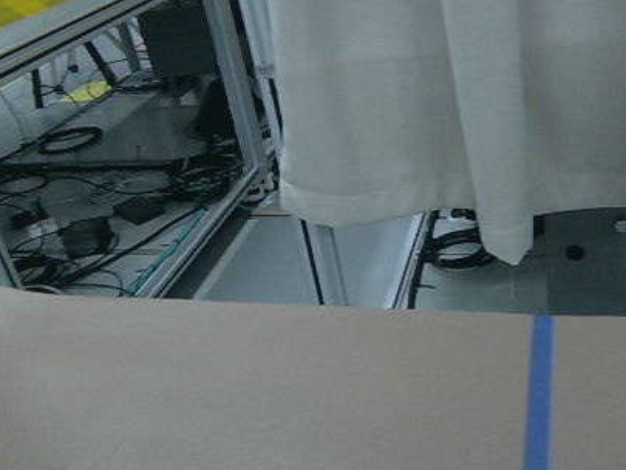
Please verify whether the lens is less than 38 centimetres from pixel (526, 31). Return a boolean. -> false
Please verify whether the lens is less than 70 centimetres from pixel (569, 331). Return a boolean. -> true
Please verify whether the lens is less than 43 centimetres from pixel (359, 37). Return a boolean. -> false
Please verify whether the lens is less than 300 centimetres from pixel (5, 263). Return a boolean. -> true
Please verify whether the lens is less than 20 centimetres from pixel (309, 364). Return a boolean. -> false
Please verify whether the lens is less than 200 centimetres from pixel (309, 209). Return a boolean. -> true
